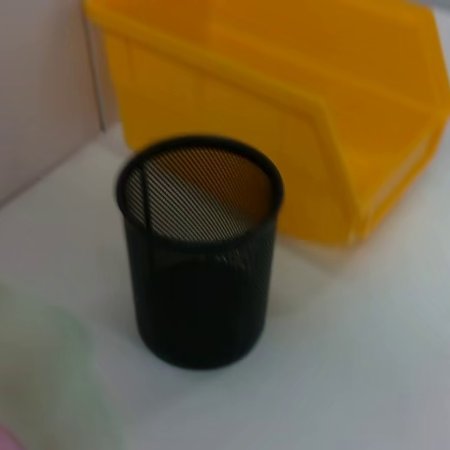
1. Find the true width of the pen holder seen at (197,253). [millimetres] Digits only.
72
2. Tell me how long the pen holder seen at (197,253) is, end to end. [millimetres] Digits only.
128
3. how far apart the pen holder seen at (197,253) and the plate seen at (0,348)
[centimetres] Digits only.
12.1
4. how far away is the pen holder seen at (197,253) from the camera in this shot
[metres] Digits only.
0.252
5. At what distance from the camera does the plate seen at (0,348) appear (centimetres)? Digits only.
29.5
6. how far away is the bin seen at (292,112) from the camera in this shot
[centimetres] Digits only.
31.7
